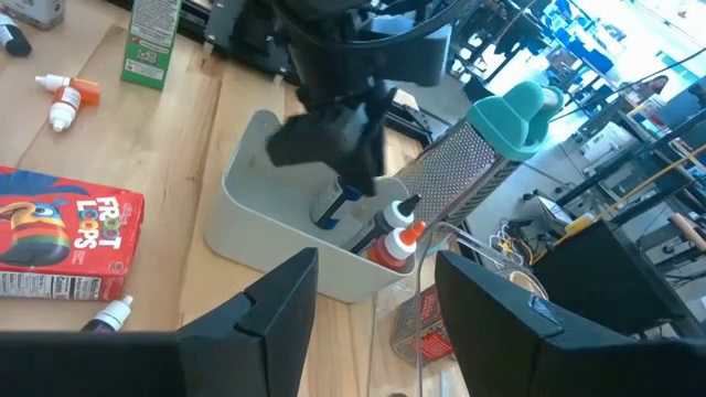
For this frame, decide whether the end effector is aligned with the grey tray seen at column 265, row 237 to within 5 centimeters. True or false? False
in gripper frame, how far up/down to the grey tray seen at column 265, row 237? The gripper should go 0.079 meters down.
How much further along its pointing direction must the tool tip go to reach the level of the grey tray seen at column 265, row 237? The grey tray seen at column 265, row 237: 0.175 meters.
